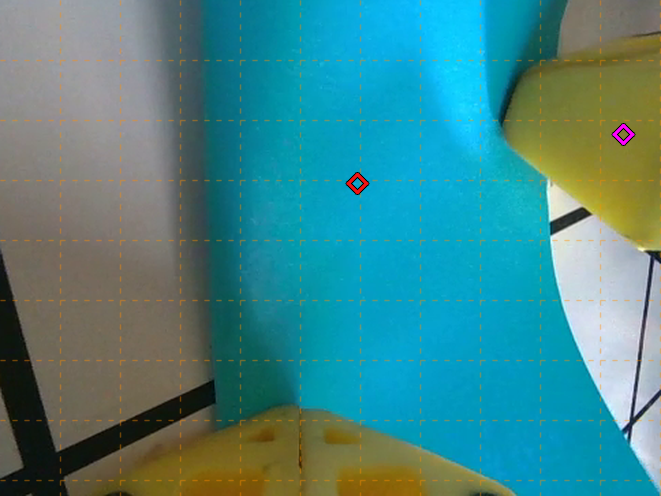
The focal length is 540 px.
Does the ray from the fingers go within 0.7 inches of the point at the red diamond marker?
No

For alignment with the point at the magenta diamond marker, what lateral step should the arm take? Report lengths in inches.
right 2.3

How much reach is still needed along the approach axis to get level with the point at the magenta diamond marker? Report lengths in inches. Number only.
1.0

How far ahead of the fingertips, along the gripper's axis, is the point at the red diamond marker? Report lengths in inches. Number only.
0.6

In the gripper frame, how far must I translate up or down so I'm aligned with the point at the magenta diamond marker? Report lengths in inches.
up 1.8

